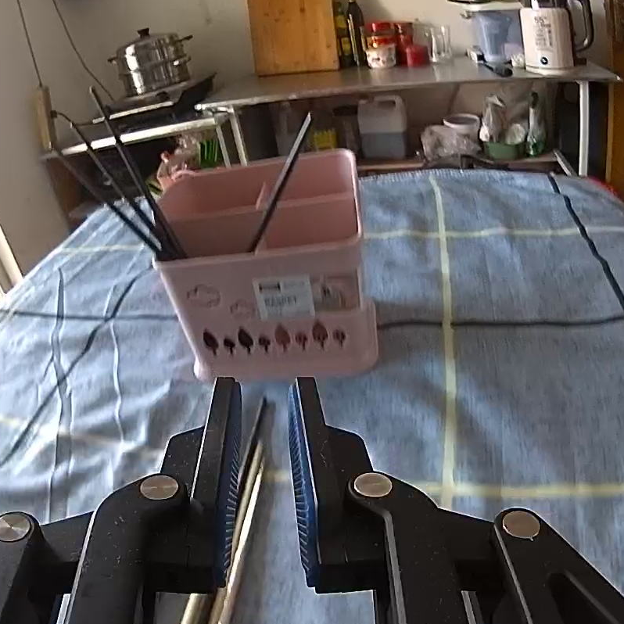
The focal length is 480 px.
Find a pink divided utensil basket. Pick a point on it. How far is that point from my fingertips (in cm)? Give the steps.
Where the fingertips would meet: at (264, 405), depth ≈ 12.9 cm
Pink divided utensil basket: at (287, 310), depth ≈ 33.6 cm
Forward = object depth - fingertip depth = 33.6 - 12.9 = 20.7 cm
Right of the fingertips ≈ 1.8 cm
Down from the fingertips ≈ -1.1 cm
Total distance = √(forward² + right² + down²) = √(20.7² + 1.8² + (-1.1)²) = 20.8 cm
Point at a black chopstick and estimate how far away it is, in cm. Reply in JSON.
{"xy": [274, 197], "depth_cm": 30.4}
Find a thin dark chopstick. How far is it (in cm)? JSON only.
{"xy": [166, 232], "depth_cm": 35.2}
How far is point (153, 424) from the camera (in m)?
0.34
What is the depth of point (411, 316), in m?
0.39
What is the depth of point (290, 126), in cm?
161.8
